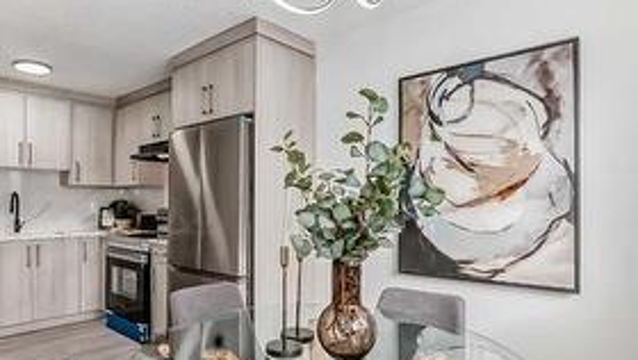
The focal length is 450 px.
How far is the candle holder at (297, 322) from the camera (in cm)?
175.6
